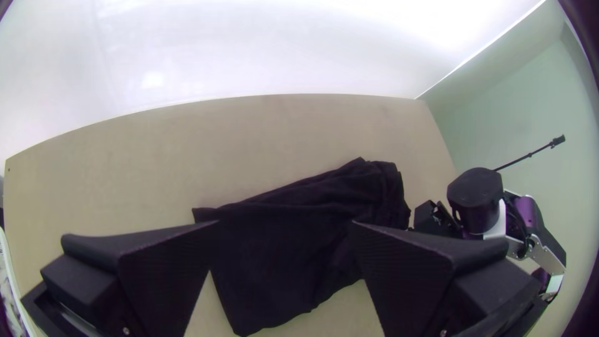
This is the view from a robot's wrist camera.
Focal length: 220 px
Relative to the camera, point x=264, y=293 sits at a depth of 0.259 meters.
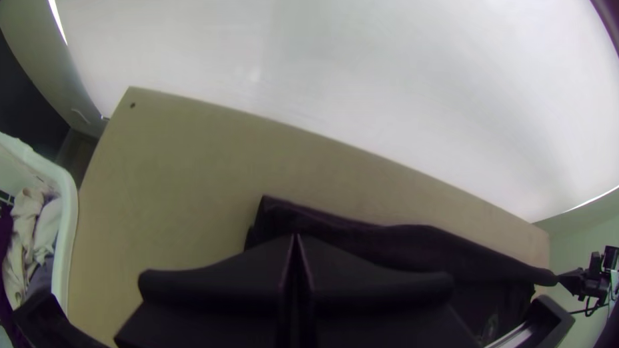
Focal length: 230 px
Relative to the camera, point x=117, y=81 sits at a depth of 0.362 meters.
